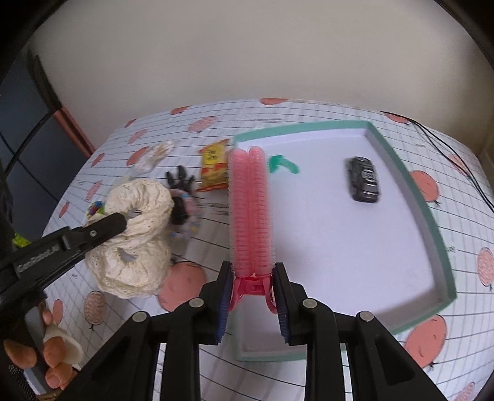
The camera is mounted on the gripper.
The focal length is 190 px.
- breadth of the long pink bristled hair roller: 2.3 cm.
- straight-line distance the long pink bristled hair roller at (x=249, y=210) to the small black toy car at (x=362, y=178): 15.5 cm.
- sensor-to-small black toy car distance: 18.6 cm.
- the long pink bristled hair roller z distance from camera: 11.0 cm.
